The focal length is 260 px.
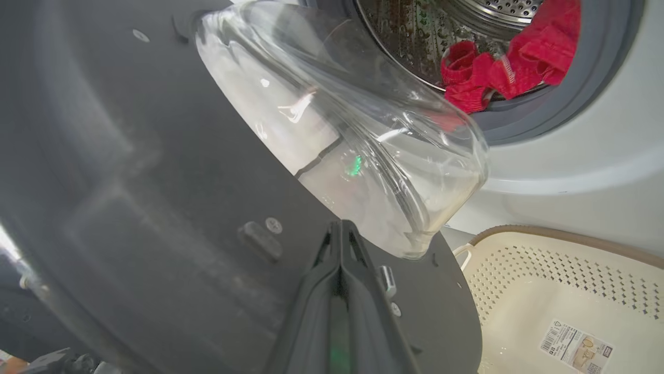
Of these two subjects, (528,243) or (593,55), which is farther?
(528,243)

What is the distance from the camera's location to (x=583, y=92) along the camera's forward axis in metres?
0.20

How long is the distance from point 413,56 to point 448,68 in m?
0.07

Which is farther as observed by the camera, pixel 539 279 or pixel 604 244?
pixel 539 279

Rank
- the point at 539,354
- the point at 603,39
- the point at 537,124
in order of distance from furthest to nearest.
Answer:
the point at 539,354 → the point at 537,124 → the point at 603,39

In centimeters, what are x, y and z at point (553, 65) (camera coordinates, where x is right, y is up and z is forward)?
(22.1, 12.0, 24.5)

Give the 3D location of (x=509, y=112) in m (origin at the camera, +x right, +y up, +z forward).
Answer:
(0.219, 0.090, 0.309)

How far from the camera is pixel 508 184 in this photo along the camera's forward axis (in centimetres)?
36.8

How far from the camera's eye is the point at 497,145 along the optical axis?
1.089ft

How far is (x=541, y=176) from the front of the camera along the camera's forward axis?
0.32 metres

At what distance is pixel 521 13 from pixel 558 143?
325 millimetres

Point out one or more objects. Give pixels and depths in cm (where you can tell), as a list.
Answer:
- drum (410, 47): 43.6 cm
- clothes (508, 68): 31.3 cm
- latch hook (386, 281)
- sticker (576, 348): 36.0 cm
- bulging glass window (353, 130)

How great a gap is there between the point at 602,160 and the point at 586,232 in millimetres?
141

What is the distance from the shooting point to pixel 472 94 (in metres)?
0.36

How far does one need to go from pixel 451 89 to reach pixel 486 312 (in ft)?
1.35

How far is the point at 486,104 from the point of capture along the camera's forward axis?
351mm

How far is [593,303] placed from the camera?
0.38 metres

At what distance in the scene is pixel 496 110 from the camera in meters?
0.34
